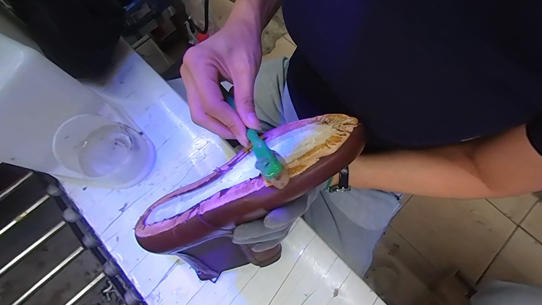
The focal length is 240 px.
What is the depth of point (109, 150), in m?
0.32
